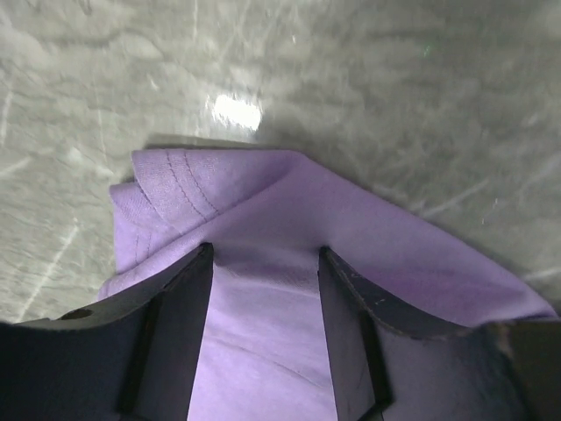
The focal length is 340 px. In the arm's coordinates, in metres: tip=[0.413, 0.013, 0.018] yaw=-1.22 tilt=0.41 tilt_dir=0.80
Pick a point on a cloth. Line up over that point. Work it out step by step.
Cloth: pixel (267, 206)
Where the gripper would land: (266, 250)
Error right in the picture: about 0.001 m
Error up in the picture: about 0.022 m
Picture right, in the arm's axes = (cos(yaw), sin(yaw)) = (cos(-1.22), sin(-1.22)) = (0.344, -0.939)
Picture up, in the arm's axes = (-sin(yaw), cos(yaw)) = (0.939, 0.344)
Move = error right * picture right + error up * picture up = 0.001 * (0.344, -0.939) + 0.022 * (0.939, 0.344) = (0.021, 0.007) m
New position = tip + move = (0.413, 0.013) + (0.021, 0.007) = (0.434, 0.020) m
Length of the move = sqrt(0.021^2 + 0.007^2) = 0.022 m
Lined up to begin with (within 0.02 m)? 0.022 >= 0.02, so no
